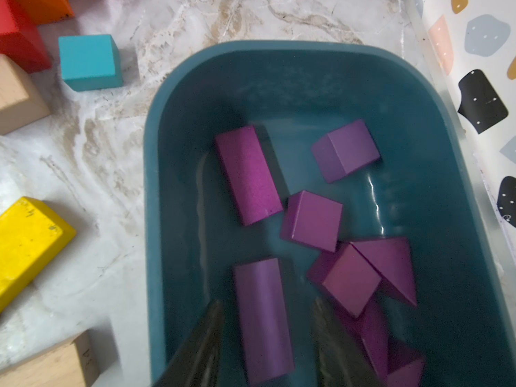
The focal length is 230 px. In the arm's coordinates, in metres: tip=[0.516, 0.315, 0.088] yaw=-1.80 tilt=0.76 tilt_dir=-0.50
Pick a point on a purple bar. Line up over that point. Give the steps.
Purple bar: at (262, 308)
Spot straight below the gripper: (251, 291)
Gap right in the picture ≈ 0.007 m
Gap up in the picture ≈ -0.009 m
Picture right, in the arm's axes = (cos(yaw), sin(yaw)) = (cos(-1.80), sin(-1.80)) = (-0.227, -0.974)
Picture up, in the arm's axes = (-sin(yaw), cos(yaw)) = (0.974, -0.227)
Move = gap right * picture right + gap up * picture up = 0.007 * (-0.227, -0.974) + (-0.009) * (0.974, -0.227) = (-0.010, -0.005) m
Goal = tip + move = (0.516, 0.315) + (-0.010, -0.005) = (0.506, 0.310) m
Distance to move = sqrt((-0.010)^2 + (-0.005)^2) = 0.011 m
Lined up to begin with (within 0.02 m)? 0.011 < 0.02, so yes
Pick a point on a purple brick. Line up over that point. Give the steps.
Purple brick: at (255, 195)
Spot straight below the gripper: (251, 291)
Gap right in the picture ≈ 0.001 m
Gap up in the picture ≈ 0.054 m
Picture right, in the arm's axes = (cos(yaw), sin(yaw)) = (cos(-1.80), sin(-1.80)) = (-0.227, -0.974)
Picture up, in the arm's axes = (-sin(yaw), cos(yaw)) = (0.974, -0.227)
Move = gap right * picture right + gap up * picture up = 0.001 * (-0.227, -0.974) + 0.054 * (0.974, -0.227) = (0.052, -0.013) m
Goal = tip + move = (0.516, 0.315) + (0.052, -0.013) = (0.568, 0.302) m
Distance to move = sqrt(0.052^2 + (-0.013)^2) = 0.054 m
Lined up to begin with (within 0.02 m)? 0.054 >= 0.02, so no
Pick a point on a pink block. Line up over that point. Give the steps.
Pink block: at (342, 272)
Spot straight below the gripper: (251, 291)
Gap right in the picture ≈ 0.052 m
Gap up in the picture ≈ 0.010 m
Picture right, in the arm's axes = (cos(yaw), sin(yaw)) = (cos(-1.80), sin(-1.80)) = (-0.227, -0.974)
Picture up, in the arm's axes = (-sin(yaw), cos(yaw)) = (0.974, -0.227)
Move = gap right * picture right + gap up * picture up = 0.052 * (-0.227, -0.974) + 0.010 * (0.974, -0.227) = (-0.002, -0.053) m
Goal = tip + move = (0.516, 0.315) + (-0.002, -0.053) = (0.514, 0.262) m
Distance to move = sqrt((-0.002)^2 + (-0.053)^2) = 0.053 m
Lined up to begin with (within 0.02 m)? 0.053 >= 0.02, so no
